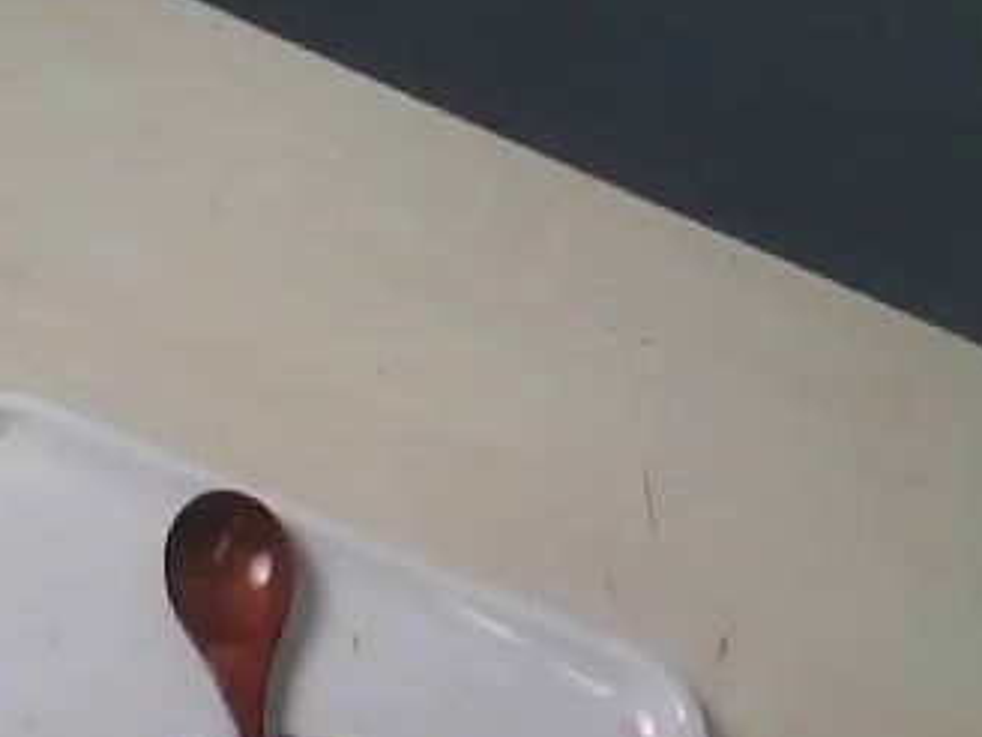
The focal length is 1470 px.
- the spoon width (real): 3.1 cm
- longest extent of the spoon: 6.8 cm
